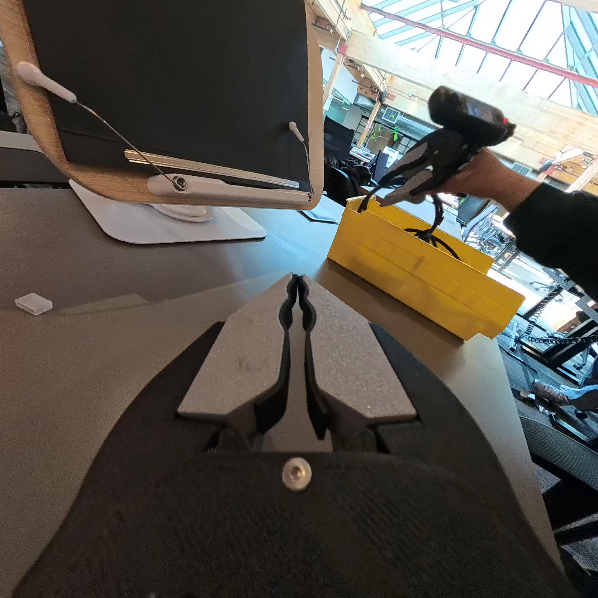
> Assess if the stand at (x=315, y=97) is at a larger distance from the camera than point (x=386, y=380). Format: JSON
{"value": true}
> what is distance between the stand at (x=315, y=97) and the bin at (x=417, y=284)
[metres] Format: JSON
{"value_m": 0.316}
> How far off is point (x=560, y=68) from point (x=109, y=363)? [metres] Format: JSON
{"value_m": 7.302}
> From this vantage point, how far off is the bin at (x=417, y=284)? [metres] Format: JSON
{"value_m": 0.393}
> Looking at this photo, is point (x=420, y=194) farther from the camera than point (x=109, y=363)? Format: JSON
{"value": true}
